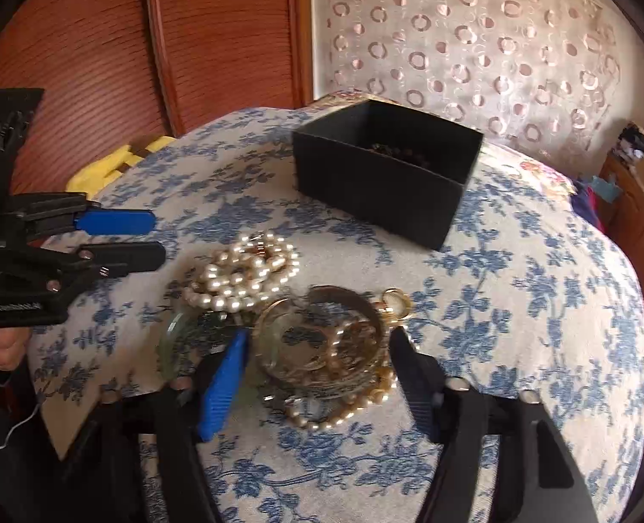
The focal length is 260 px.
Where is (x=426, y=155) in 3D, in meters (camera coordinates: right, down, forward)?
(0.108, -0.110, 0.242)

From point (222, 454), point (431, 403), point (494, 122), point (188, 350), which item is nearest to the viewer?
point (431, 403)

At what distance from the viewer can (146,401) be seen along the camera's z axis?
2.52 inches

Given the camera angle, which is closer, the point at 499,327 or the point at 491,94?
the point at 499,327

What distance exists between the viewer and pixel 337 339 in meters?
0.116

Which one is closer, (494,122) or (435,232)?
(435,232)

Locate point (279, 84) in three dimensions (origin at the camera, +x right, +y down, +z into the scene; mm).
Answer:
(-201, -852, 1047)

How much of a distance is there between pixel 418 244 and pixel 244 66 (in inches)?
43.40

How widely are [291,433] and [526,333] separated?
0.504 ft

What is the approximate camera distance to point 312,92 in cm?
204.5

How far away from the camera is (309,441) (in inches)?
3.99

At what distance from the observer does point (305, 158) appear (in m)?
0.189

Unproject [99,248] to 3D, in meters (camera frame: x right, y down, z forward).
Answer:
(-0.113, -0.007, 0.098)

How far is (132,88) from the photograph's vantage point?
1.744ft

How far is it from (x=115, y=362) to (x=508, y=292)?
268mm

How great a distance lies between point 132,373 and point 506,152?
55.51 inches

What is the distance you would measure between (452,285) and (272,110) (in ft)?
1.307

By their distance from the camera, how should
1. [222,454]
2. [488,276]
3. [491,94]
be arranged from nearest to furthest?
[222,454] → [488,276] → [491,94]

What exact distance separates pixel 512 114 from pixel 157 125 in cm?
210.3

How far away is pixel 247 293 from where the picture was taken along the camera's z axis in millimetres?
133

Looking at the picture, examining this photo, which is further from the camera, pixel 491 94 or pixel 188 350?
pixel 491 94

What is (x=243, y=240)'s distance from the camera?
0.507 feet

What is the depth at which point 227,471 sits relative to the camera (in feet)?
0.290
